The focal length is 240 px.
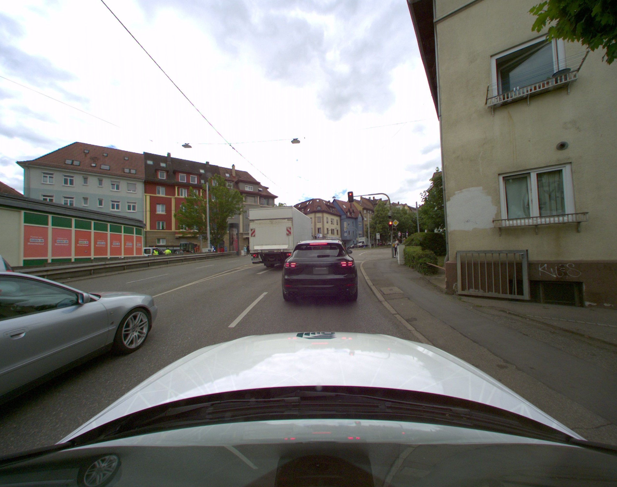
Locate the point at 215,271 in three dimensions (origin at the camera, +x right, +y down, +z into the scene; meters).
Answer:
(-5.30, 1.59, 13.60)

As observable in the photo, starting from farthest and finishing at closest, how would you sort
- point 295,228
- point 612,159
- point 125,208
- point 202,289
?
point 125,208, point 295,228, point 202,289, point 612,159

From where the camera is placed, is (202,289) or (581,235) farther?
(202,289)

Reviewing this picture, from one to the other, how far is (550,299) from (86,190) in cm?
5431

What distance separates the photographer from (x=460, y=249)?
19.9 ft

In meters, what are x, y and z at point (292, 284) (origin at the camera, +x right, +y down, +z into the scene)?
(-0.38, 0.98, 5.64)

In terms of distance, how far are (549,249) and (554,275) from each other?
1.89 feet

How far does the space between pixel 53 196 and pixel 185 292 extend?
4635 cm

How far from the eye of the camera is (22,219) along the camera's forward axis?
11163mm

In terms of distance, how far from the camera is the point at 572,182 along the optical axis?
495 cm

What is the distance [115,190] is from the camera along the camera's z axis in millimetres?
41190

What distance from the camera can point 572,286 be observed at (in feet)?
16.3

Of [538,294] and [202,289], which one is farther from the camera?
[202,289]

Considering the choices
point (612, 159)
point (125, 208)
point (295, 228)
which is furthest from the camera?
point (125, 208)

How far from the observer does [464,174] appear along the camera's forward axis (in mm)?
6089

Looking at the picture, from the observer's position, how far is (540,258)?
5.24 m

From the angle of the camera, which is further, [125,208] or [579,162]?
[125,208]

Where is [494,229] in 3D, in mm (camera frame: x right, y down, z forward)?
(4581, -348, 5716)

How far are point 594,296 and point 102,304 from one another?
863 cm

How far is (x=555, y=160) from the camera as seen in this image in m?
5.10

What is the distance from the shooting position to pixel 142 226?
1930 centimetres

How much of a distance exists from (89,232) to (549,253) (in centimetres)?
2086

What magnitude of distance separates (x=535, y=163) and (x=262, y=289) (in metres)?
7.89
